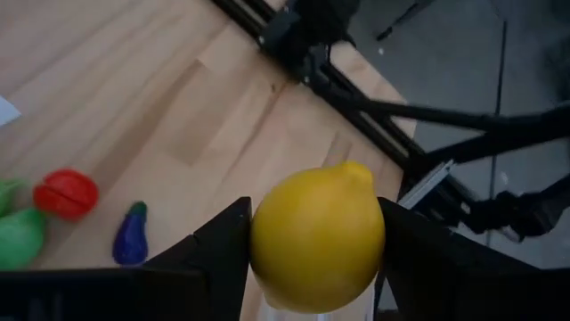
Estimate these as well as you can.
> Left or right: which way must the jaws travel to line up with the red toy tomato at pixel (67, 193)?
left
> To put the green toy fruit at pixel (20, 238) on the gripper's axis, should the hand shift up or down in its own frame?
down
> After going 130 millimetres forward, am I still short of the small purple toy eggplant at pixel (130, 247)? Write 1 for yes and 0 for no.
1
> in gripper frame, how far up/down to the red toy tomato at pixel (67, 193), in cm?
7.0 centimetres down
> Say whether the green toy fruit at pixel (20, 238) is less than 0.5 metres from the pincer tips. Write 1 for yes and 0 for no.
1
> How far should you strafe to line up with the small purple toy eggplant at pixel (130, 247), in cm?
18.5 centimetres left
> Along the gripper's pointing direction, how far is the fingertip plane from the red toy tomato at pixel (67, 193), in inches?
6.3 inches
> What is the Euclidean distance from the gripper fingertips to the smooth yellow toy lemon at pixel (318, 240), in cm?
2.7 centimetres
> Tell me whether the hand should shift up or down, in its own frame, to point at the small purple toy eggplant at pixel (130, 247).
down
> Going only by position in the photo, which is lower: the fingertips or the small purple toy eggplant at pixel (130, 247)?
the small purple toy eggplant at pixel (130, 247)
